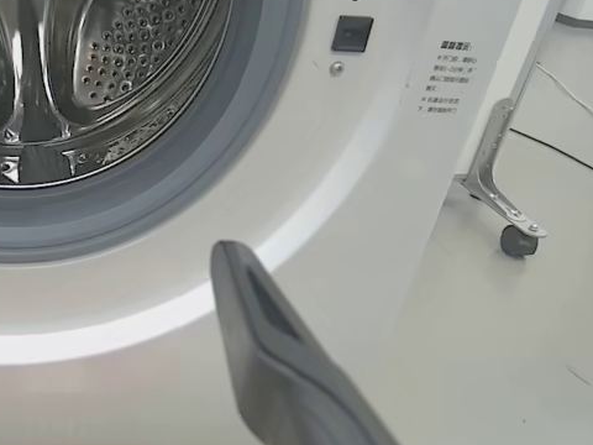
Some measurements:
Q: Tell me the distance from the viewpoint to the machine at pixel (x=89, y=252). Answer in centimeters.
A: 38.6 centimeters
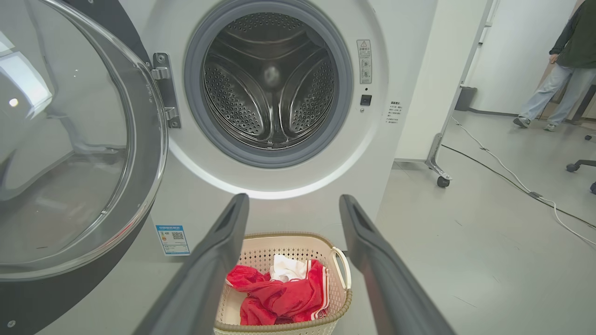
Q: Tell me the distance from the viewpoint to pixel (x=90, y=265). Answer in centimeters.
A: 29.5 centimeters
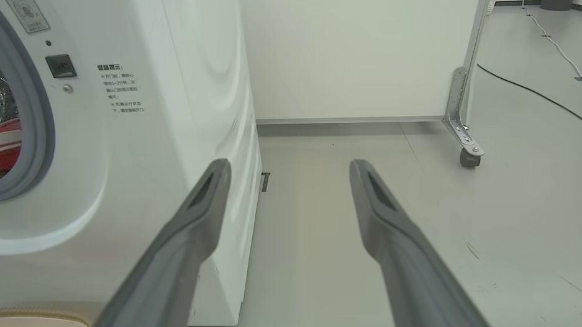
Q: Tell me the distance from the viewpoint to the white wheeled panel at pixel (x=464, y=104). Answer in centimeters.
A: 92.3 centimeters
